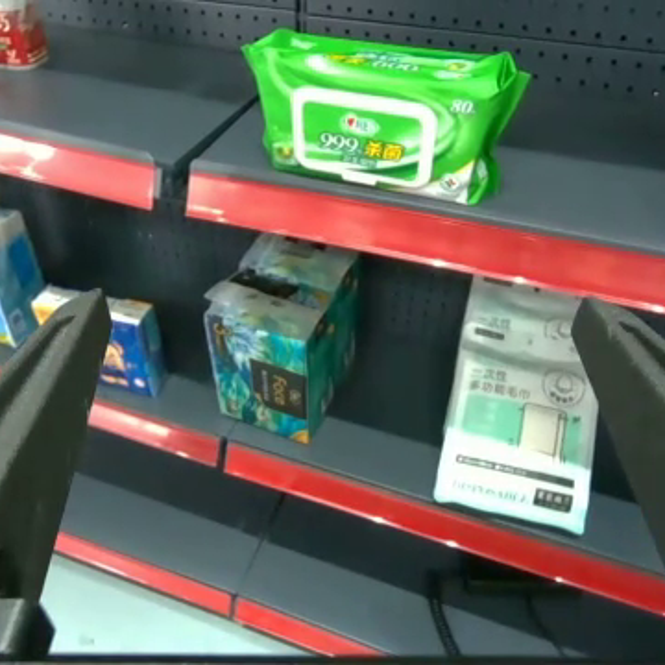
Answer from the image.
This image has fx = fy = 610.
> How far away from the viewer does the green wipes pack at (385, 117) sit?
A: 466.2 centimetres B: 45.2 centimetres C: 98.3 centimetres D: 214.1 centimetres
B
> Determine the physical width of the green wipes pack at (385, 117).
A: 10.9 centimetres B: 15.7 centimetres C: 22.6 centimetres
A
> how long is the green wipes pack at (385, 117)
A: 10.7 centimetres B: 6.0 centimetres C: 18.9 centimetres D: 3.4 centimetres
C
